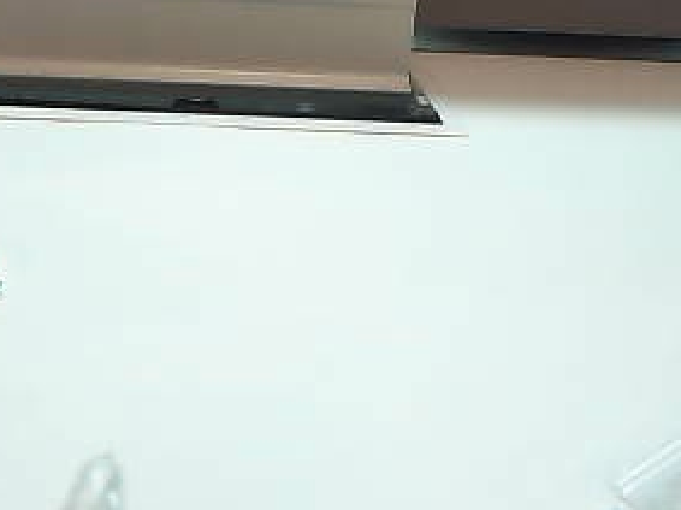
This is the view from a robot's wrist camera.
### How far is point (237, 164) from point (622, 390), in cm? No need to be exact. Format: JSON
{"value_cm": 24}

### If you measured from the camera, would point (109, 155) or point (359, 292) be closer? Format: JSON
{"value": "point (359, 292)"}

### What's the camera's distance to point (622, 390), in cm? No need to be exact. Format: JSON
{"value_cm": 44}

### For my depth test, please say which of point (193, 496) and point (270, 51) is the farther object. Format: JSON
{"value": "point (270, 51)"}

